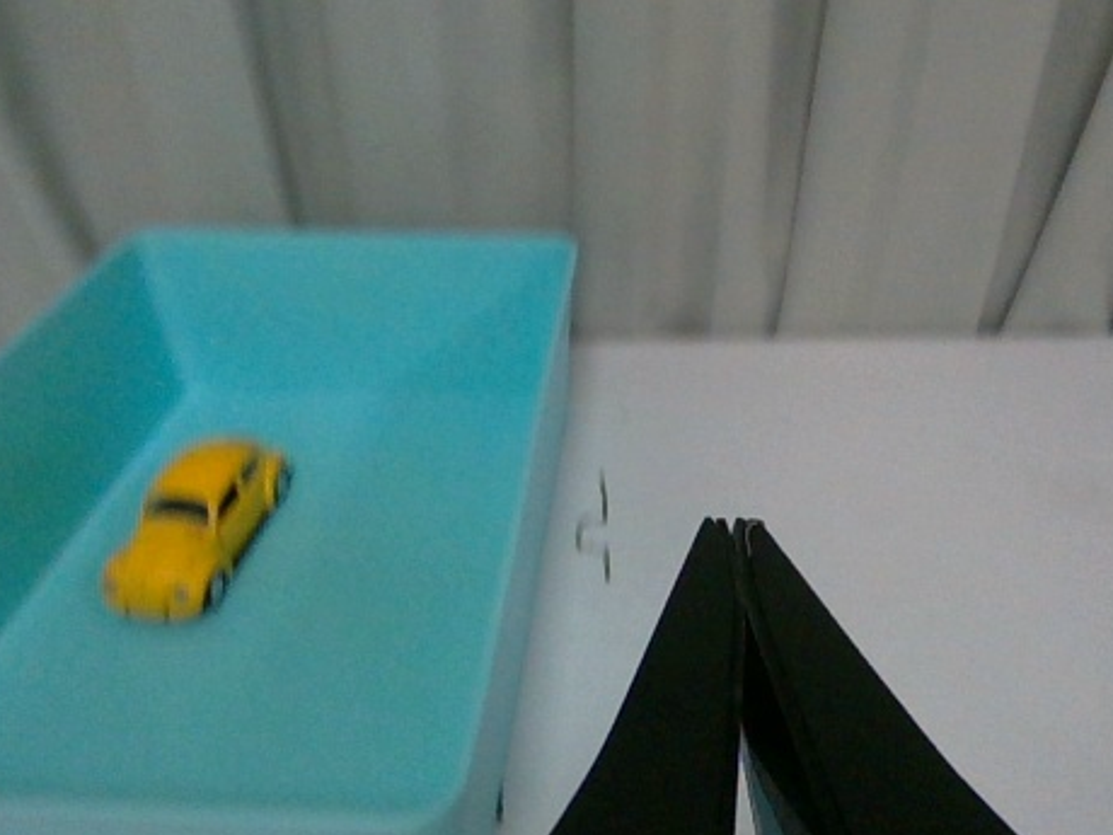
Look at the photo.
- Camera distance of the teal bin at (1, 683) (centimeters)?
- ~38.8 centimeters
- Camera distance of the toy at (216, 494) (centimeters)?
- ~42.4 centimeters
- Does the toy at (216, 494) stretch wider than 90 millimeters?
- no
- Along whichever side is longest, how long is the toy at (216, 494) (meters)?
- ~0.087 meters
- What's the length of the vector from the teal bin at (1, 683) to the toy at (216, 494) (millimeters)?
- ~108 millimeters
